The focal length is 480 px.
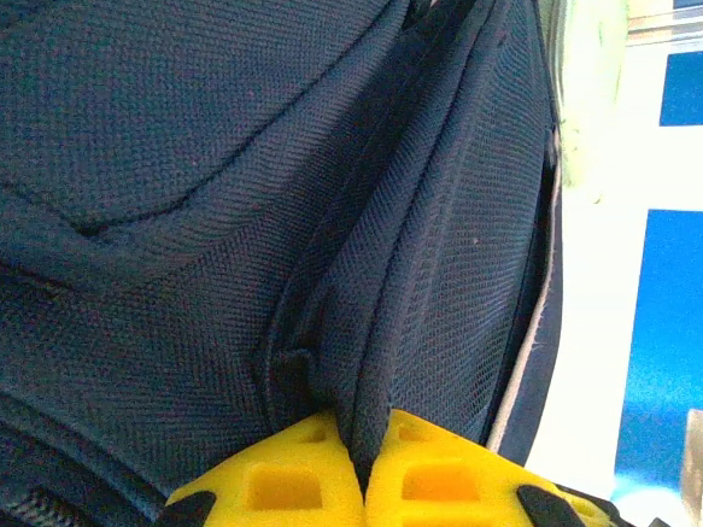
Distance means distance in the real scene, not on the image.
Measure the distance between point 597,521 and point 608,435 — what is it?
53.4 cm

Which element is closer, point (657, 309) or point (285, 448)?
point (285, 448)

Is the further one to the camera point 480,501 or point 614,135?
point 614,135

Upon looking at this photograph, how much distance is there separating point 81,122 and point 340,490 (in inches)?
2.35

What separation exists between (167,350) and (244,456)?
0.071 feet

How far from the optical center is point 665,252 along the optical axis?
61.9 centimetres

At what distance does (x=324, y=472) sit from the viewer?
0.069 m

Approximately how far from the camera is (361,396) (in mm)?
77

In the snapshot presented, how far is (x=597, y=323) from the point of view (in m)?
0.661

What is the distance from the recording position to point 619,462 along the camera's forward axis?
2.116 ft

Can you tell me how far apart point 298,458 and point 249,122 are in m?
0.055

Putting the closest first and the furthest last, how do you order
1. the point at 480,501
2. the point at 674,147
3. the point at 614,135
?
the point at 480,501, the point at 614,135, the point at 674,147

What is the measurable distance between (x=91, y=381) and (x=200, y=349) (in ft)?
0.057

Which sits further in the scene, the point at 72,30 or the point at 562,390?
the point at 562,390

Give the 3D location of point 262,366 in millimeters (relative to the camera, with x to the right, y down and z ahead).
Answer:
(-17, 19, 90)

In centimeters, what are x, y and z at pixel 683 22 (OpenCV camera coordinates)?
(42.2, -30.7, 59.0)

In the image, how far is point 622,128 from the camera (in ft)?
2.120

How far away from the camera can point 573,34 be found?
0.283 m

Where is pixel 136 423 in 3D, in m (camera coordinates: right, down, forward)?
(-0.034, 0.026, 0.076)

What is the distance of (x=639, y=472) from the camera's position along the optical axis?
632 millimetres

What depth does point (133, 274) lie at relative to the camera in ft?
0.224

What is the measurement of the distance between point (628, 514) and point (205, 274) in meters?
0.770

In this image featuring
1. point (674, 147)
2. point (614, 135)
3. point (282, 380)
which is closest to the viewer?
point (282, 380)
